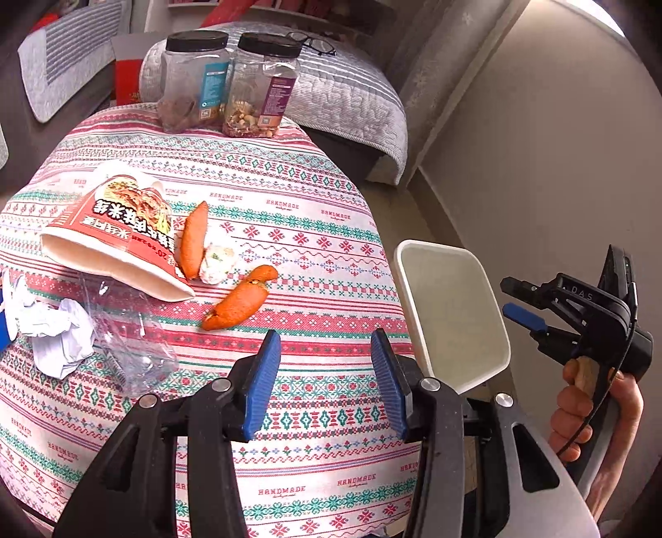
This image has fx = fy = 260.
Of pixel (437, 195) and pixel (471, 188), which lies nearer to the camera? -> pixel (471, 188)
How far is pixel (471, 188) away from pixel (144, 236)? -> 34.2 in
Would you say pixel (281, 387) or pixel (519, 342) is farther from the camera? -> pixel (519, 342)
